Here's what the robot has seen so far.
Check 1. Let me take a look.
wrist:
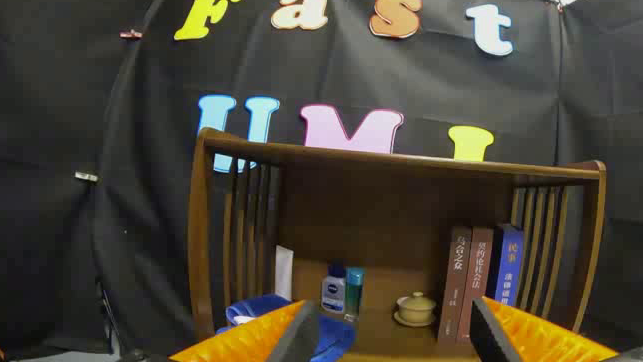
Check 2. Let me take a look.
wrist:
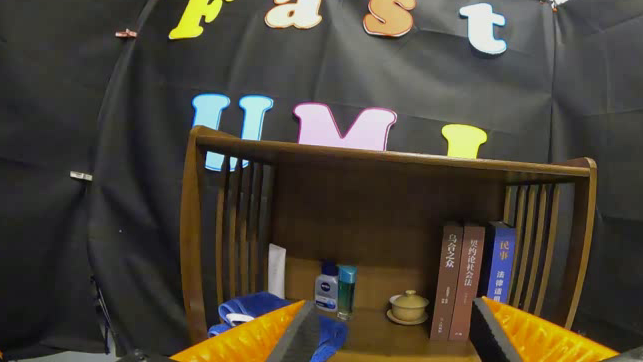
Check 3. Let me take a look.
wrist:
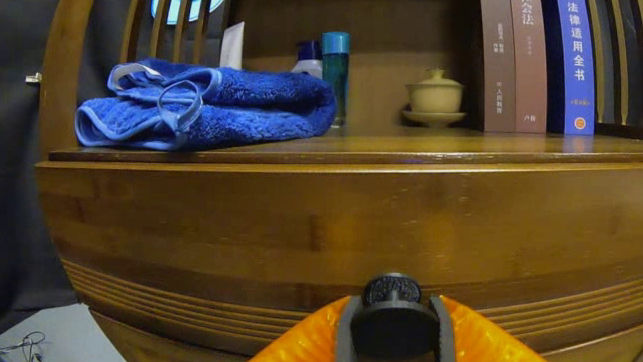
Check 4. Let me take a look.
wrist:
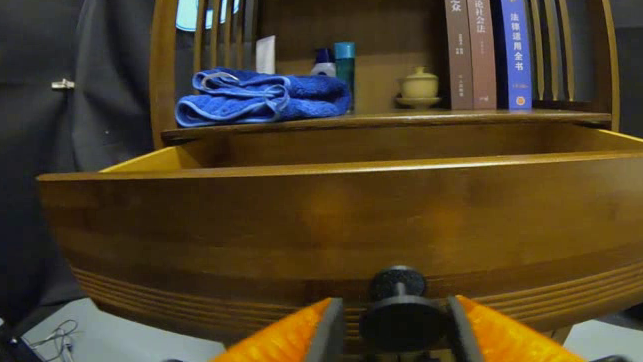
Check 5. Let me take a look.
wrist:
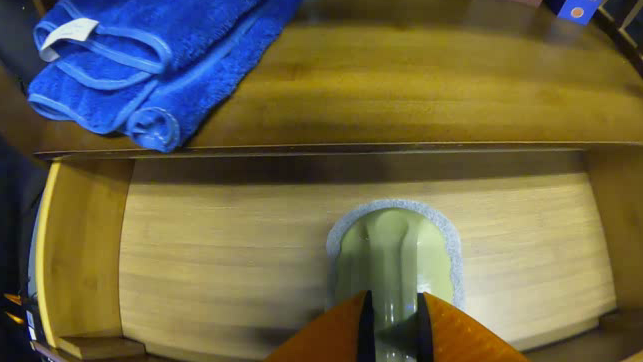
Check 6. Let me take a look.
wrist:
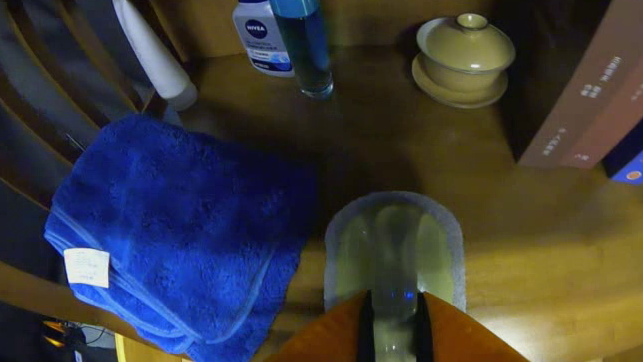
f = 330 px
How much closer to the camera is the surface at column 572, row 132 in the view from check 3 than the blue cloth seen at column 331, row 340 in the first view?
20.5 centimeters.
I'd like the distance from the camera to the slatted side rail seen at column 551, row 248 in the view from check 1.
45.4 centimeters.
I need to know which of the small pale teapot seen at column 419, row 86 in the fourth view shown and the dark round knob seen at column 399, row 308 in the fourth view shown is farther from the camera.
The small pale teapot.
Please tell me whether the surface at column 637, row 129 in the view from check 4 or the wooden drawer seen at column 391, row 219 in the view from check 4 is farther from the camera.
The surface at column 637, row 129 in the view from check 4.
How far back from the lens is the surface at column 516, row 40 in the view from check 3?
27.7 centimeters.
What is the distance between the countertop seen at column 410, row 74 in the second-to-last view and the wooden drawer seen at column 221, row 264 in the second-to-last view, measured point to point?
23.2 centimeters.
